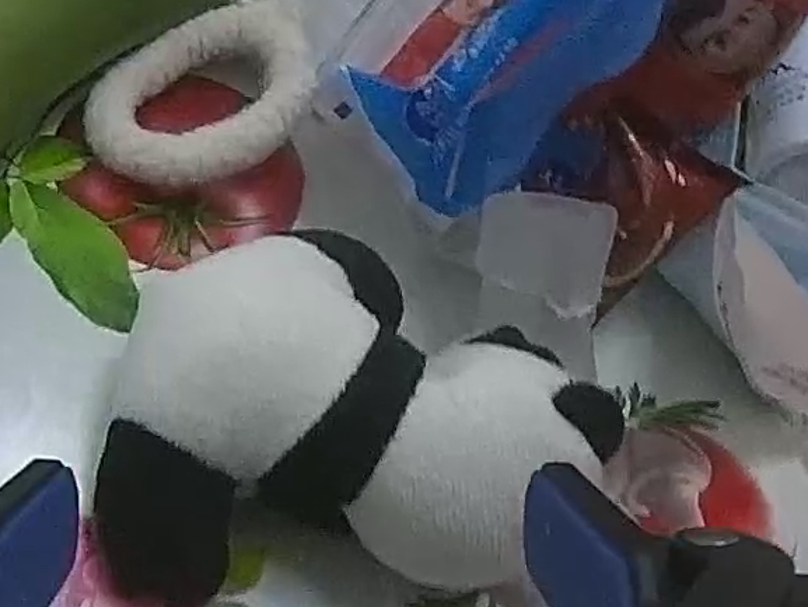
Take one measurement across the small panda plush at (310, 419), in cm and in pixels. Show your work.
Physical size ≈ 10.5 cm
Edges: (108, 430), (618, 403)
Size in pixels = sqrt((618 - 108)^2 + (430 - 403)^2) = 511 px
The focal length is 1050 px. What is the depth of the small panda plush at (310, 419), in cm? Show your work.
Distance = focal length * physical size / size in pixels = 1050 * 10.5 / 511 = 21.6 cm
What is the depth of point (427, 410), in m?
0.20
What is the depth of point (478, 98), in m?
0.24
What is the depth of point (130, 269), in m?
0.27
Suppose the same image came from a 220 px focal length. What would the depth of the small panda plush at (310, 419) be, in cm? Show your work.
Distance = focal length * physical size / size in pixels = 220 * 10.5 / 511 = 4.5 cm
